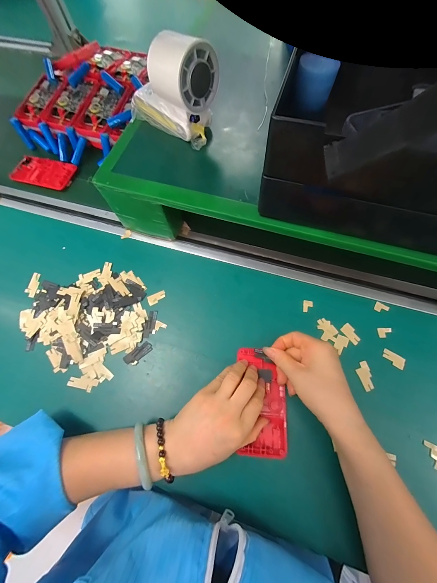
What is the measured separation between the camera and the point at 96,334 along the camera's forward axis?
1.127ft

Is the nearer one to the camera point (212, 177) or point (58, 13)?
point (212, 177)

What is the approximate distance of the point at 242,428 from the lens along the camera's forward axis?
247 millimetres

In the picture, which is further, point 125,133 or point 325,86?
point 125,133

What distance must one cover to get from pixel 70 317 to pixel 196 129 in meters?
0.310

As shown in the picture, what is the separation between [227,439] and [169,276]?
0.759 ft

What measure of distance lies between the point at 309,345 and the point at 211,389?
0.122 meters

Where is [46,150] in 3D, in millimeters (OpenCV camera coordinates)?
(-335, -274, 467)

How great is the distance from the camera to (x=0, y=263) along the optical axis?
0.818 meters

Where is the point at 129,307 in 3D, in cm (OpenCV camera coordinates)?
(-13.3, 2.4, 35.8)

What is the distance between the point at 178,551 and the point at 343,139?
1.125ft

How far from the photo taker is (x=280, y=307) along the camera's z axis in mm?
349

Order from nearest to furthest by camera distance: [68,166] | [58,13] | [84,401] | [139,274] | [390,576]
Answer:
[390,576] → [84,401] → [139,274] → [68,166] → [58,13]

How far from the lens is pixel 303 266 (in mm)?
370

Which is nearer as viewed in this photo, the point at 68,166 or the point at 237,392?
the point at 237,392

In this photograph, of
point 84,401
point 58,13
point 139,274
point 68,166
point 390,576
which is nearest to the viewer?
point 390,576

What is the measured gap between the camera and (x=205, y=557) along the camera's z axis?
0.185 meters

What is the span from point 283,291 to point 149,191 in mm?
229

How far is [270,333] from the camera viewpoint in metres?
0.336

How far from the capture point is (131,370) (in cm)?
33.0

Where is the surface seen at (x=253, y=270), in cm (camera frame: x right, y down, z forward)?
(5.4, -3.2, 36.7)

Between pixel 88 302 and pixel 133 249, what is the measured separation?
0.107m

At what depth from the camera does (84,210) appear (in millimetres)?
416
